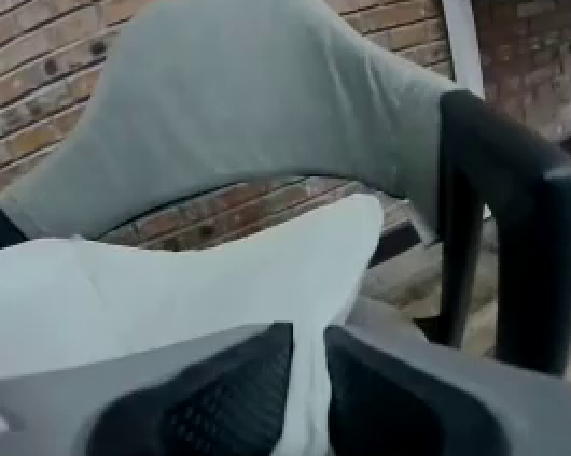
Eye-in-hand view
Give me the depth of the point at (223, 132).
roughly 381 mm
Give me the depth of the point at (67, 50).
roughly 522 mm
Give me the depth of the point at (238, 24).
roughly 314 mm
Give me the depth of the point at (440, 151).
roughly 174 mm
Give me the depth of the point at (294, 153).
roughly 358 mm
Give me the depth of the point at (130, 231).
roughly 734 mm
